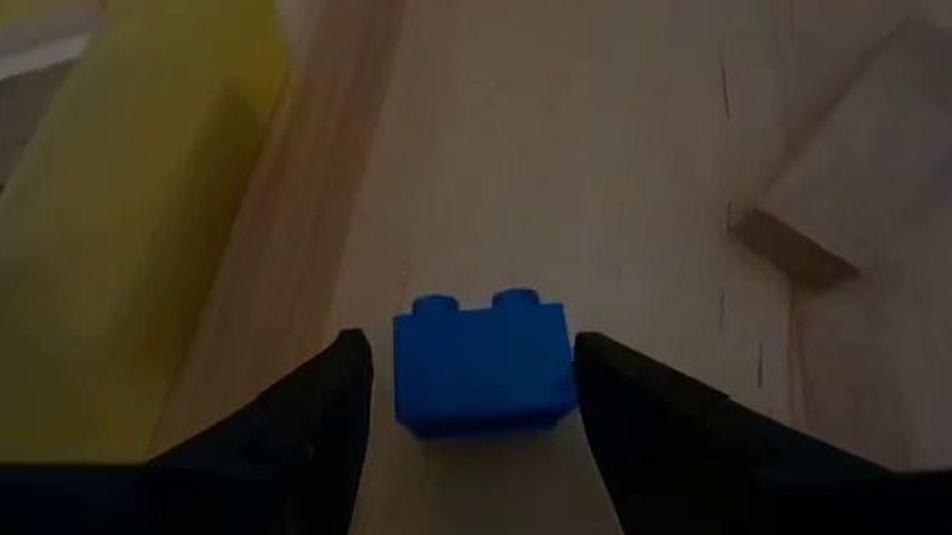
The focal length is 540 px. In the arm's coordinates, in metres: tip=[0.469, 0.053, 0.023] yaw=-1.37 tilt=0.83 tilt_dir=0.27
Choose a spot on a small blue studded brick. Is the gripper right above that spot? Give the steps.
Small blue studded brick: pixel (482, 362)
Going straight down, the gripper lands at: (481, 360)
Error right in the image: about 0.000 m
Error up in the image: about -0.004 m
Image right, in the arm's axes = (cos(yaw), sin(yaw)) = (cos(-1.37), sin(-1.37)) = (0.199, -0.980)
Image up, in the arm's axes = (-sin(yaw), cos(yaw)) = (0.980, 0.199)
Move = error right * image right + error up * image up = 0.000 * (0.199, -0.980) + (-0.004) * (0.980, 0.199) = (-0.004, -0.001) m
New position = tip + move = (0.469, 0.053) + (-0.004, -0.001) = (0.465, 0.052) m
Length of the move = sqrt((-0.004)^2 + (-0.001)^2) = 0.004 m
Lined up (within 0.02 m)? 0.004 < 0.02, so yes
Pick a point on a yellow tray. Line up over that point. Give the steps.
Yellow tray: pixel (94, 247)
Going straight down, the gripper lands at: (481, 360)
Error right in the image: about -0.068 m
Error up in the image: about 0.014 m
Image right, in the arm's axes = (cos(yaw), sin(yaw)) = (cos(-1.37), sin(-1.37)) = (0.199, -0.980)
Image up, in the arm's axes = (-sin(yaw), cos(yaw)) = (0.980, 0.199)
Move = error right * image right + error up * image up = -0.068 * (0.199, -0.980) + 0.014 * (0.980, 0.199) = (0.000, 0.069) m
New position = tip + move = (0.469, 0.053) + (0.000, 0.069) = (0.469, 0.122) m
Length of the move = sqrt(0.000^2 + 0.069^2) = 0.069 m
Lined up before the move (within 0.02 m)? 0.069 >= 0.02, so no
